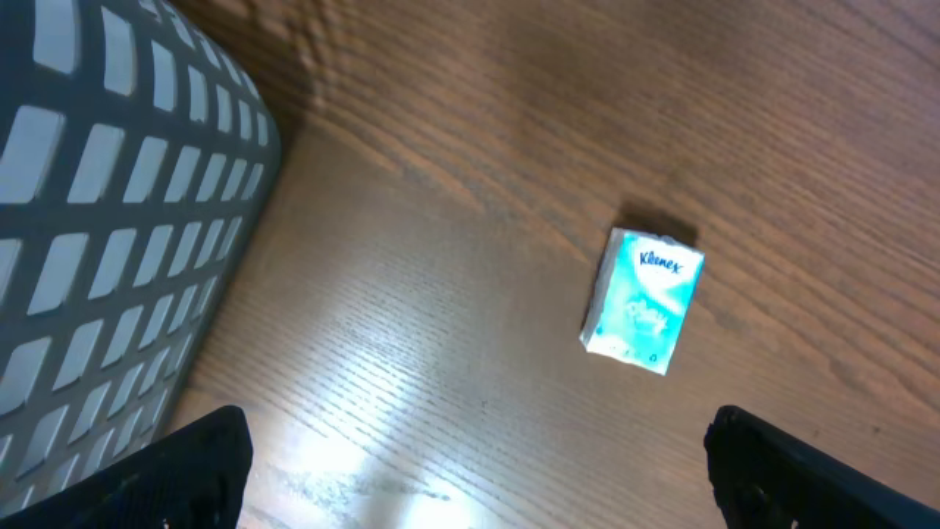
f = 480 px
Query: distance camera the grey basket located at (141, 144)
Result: about 154 mm
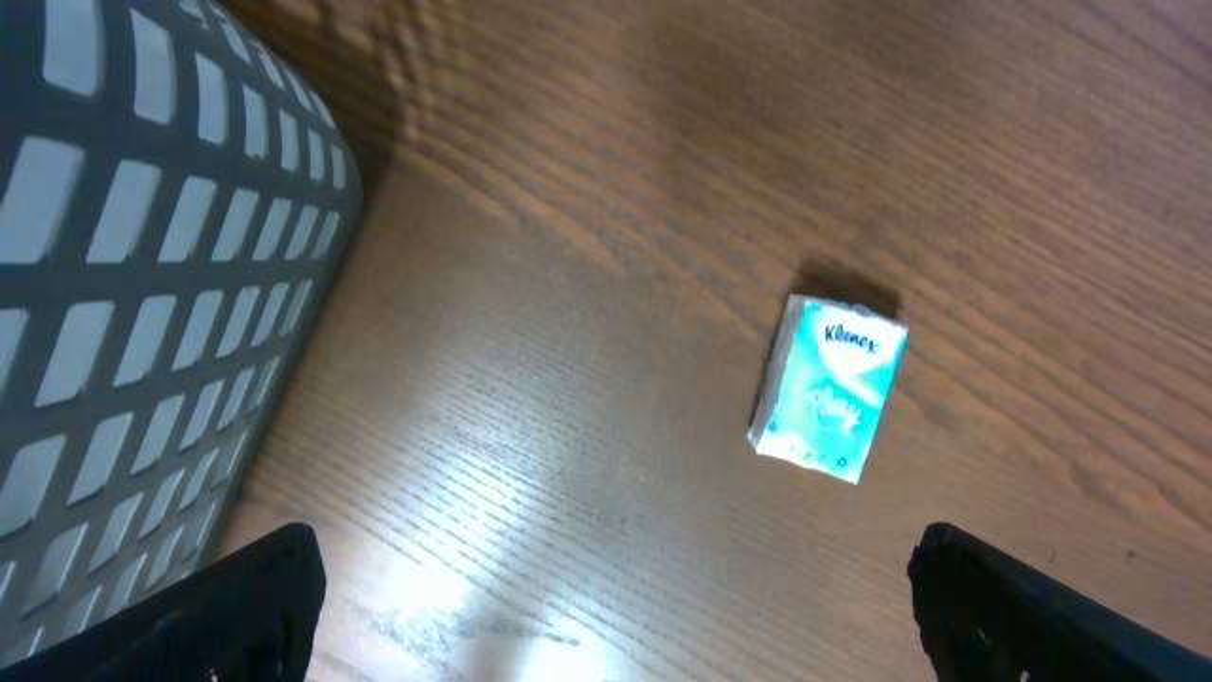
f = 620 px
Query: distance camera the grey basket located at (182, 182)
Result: about 153 mm
